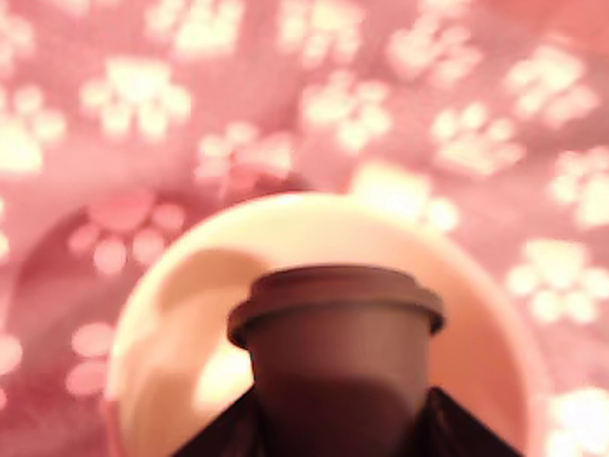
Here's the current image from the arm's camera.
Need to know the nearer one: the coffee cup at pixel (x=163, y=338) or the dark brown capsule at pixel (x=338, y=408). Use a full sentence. Comparing the coffee cup at pixel (x=163, y=338) and the dark brown capsule at pixel (x=338, y=408), the smaller distance from the camera belongs to the dark brown capsule.
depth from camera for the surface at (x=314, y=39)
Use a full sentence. The photo places the surface at (x=314, y=39) at a depth of 28.3 cm.
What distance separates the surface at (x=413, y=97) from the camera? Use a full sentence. From the lens, the surface at (x=413, y=97) is about 27.8 cm away.
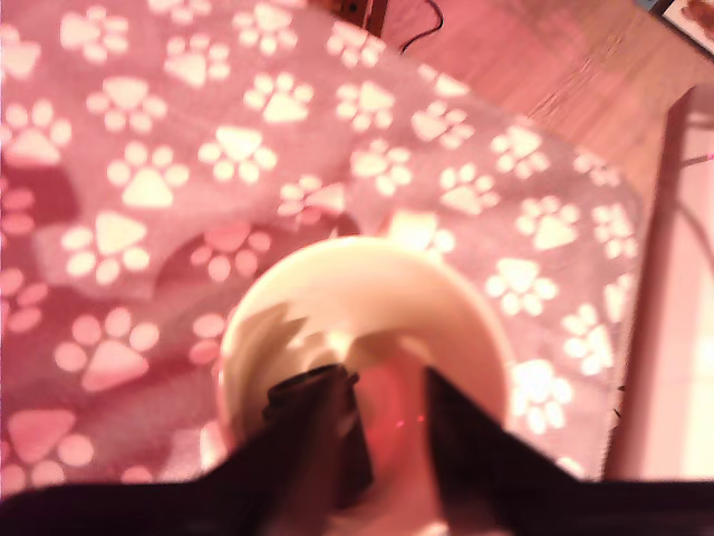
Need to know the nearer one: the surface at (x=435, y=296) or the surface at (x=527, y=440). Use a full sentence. Comparing the surface at (x=435, y=296) and the surface at (x=527, y=440), the smaller distance from the camera belongs to the surface at (x=435, y=296).
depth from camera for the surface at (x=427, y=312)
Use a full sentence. The photo places the surface at (x=427, y=312) at a depth of 16.7 cm.
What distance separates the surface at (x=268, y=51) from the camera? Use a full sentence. From the lens, the surface at (x=268, y=51) is about 26.4 cm away.
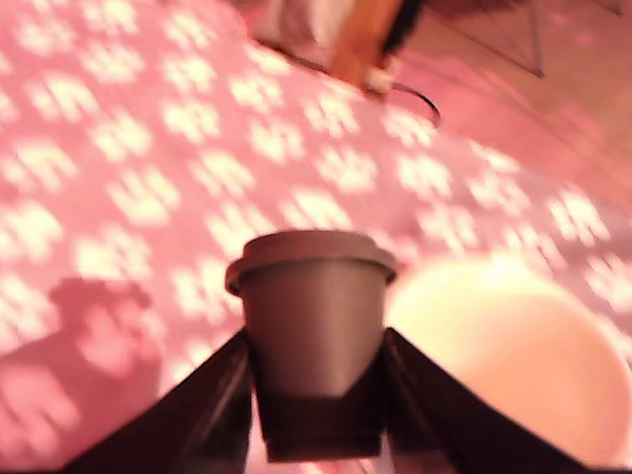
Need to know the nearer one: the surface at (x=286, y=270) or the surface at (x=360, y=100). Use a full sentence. Comparing the surface at (x=286, y=270) and the surface at (x=360, y=100), the smaller distance from the camera belongs to the surface at (x=286, y=270).
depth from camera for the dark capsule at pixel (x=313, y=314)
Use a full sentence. The photo places the dark capsule at pixel (x=313, y=314) at a depth of 11.2 cm.
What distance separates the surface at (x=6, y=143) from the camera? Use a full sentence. From the lens, the surface at (x=6, y=143) is about 30.5 cm away.
